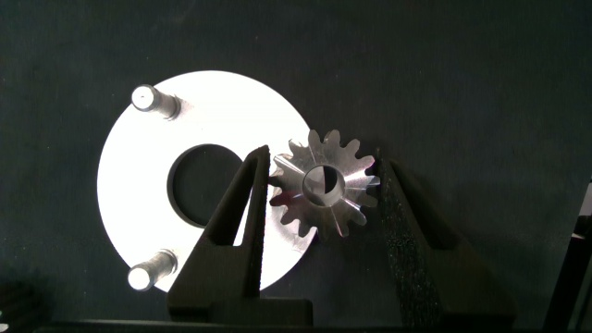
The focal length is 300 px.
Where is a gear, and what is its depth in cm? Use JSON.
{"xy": [324, 204], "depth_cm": 12.7}
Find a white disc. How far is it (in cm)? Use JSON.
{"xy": [237, 116], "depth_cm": 17.7}
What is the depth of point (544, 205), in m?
0.178
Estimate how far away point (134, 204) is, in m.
0.179
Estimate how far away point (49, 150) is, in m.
0.188
